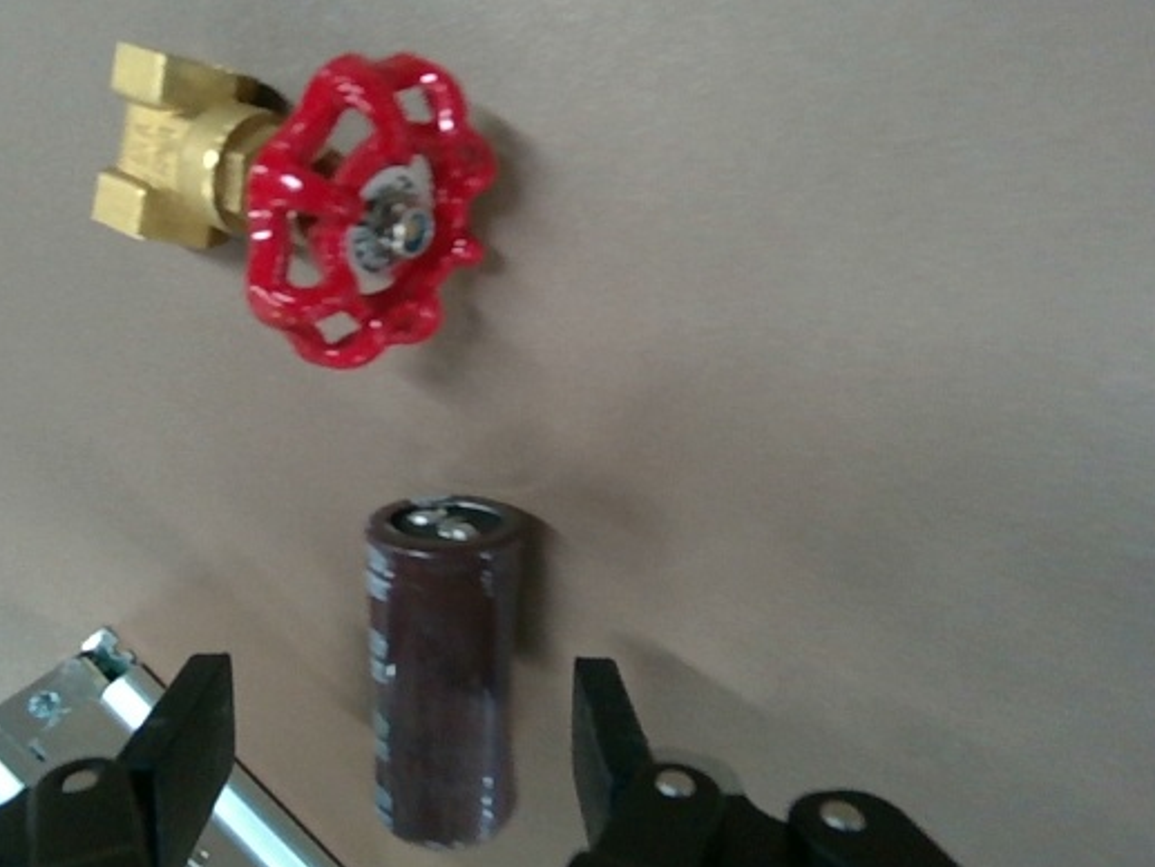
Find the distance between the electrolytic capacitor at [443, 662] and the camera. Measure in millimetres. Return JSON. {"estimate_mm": 154}
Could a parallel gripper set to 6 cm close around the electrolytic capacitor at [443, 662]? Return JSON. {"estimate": true}
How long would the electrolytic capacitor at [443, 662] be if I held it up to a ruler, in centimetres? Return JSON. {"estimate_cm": 6.5}
